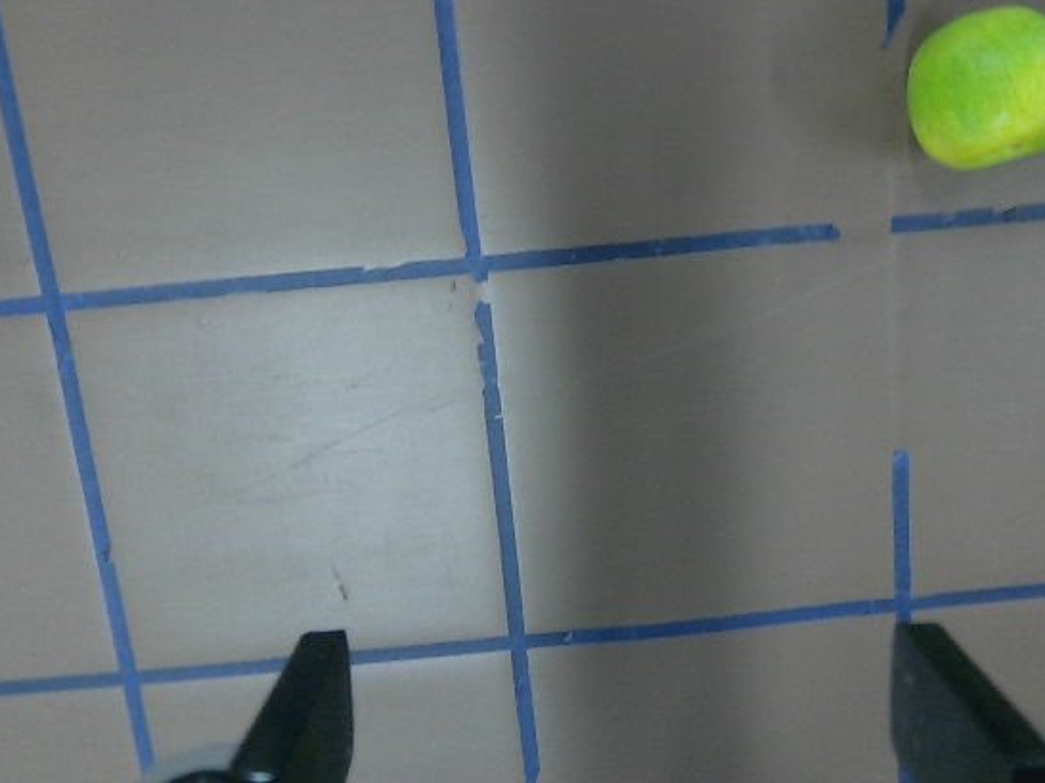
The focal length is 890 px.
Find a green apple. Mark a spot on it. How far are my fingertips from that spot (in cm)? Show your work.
Where the fingertips would meet: pixel (615, 644), depth ≈ 16.0 cm
Green apple: pixel (998, 83), depth ≈ 43.2 cm
Forward = object depth - fingertip depth = 43.2 - 16.0 = 27.2 cm
Right of the fingertips ≈ 20.7 cm
Down from the fingertips ≈ -17.5 cm
Straight-line distance = √(forward² + right² + down²) = √(27.2² + 20.7² + (-17.5)²) = 38.4 cm
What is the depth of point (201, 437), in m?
0.518
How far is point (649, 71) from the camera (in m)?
0.484
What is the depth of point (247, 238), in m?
0.495
